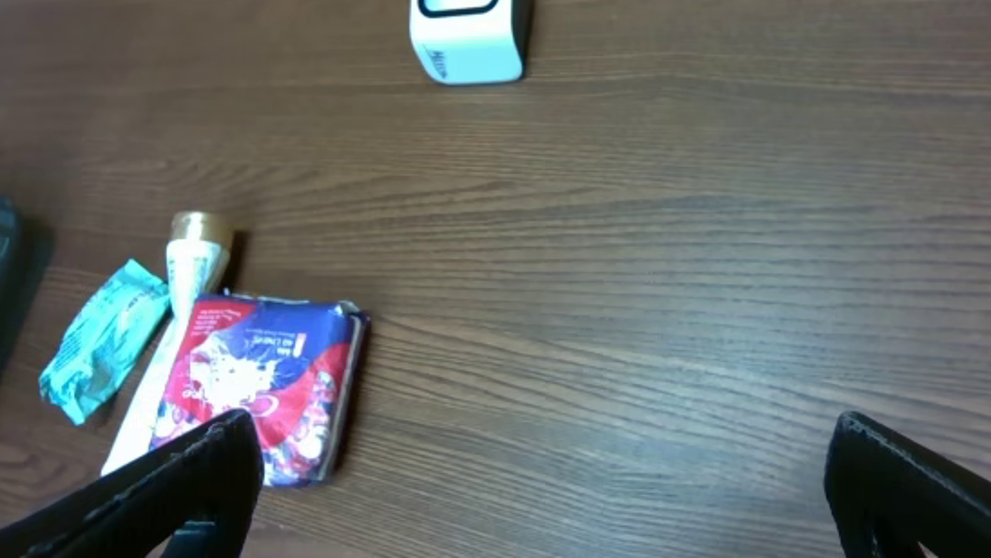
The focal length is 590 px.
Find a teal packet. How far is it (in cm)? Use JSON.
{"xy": [124, 310], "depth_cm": 49.9}
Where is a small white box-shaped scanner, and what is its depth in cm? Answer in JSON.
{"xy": [470, 8], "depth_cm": 46.6}
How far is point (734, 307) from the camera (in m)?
0.391
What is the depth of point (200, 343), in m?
0.413
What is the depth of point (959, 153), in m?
0.388
